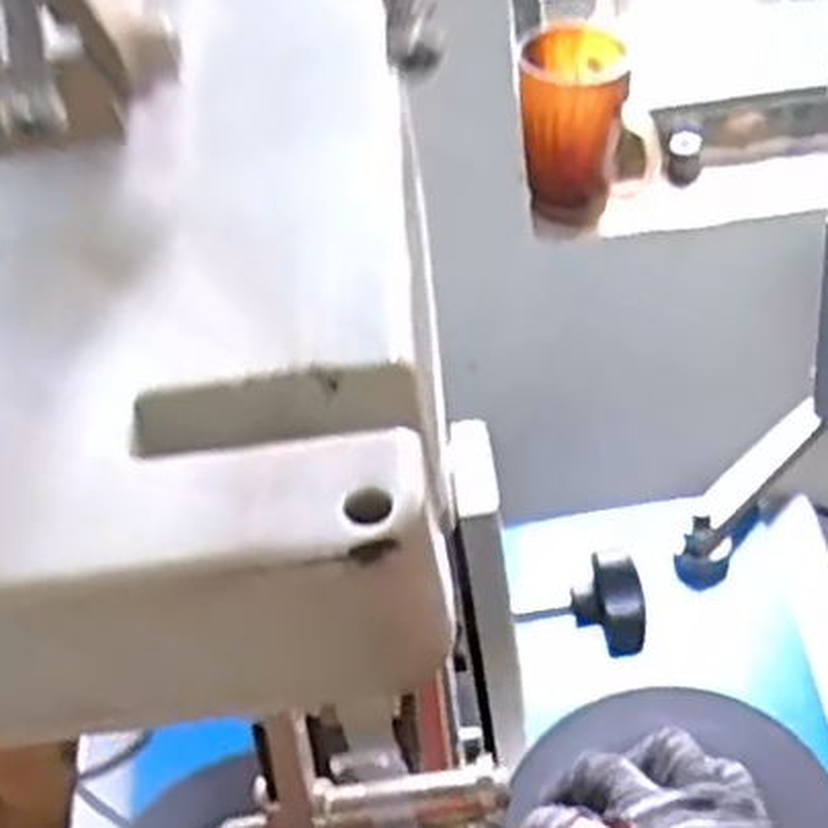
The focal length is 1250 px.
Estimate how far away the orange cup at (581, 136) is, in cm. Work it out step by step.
Endpoints: (574, 20), (574, 228)
Actual span ≈ 14.9 cm
Apparent span = 228 - 20 = 208 px
Distance = focal length * actual span / apparent span = 1250 * 14.9 / 208 = 89.5 cm
